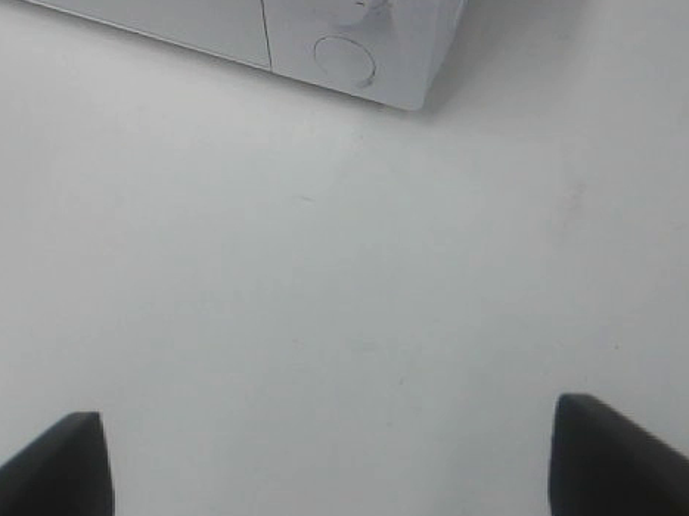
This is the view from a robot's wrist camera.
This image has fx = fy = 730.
With respect to the fingers, the button seen at <347, 62> is located on the right.
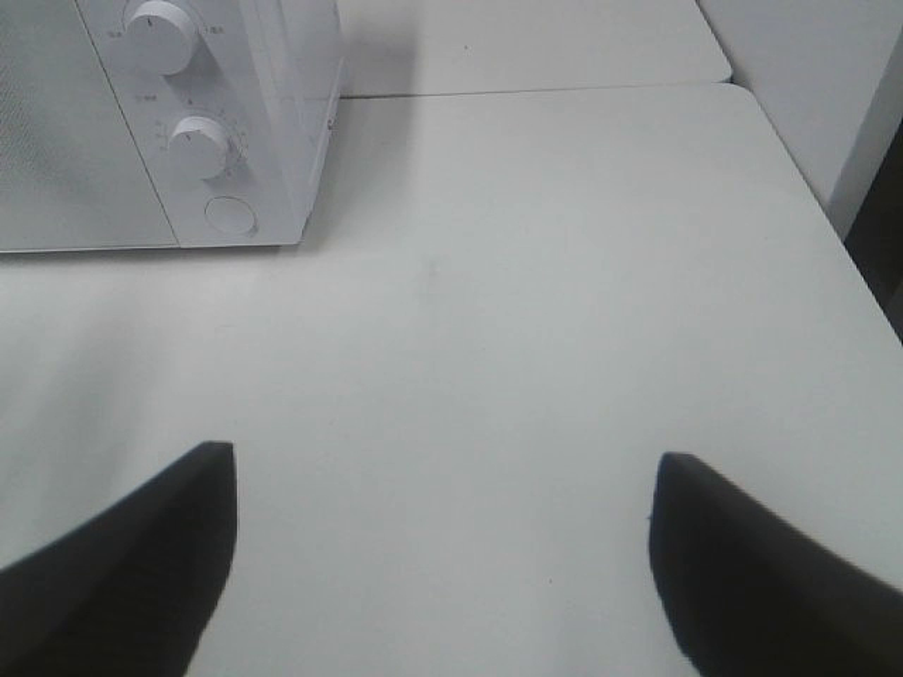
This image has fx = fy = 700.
With respect to the fingers, the button seen at <230, 215> is located on the left.
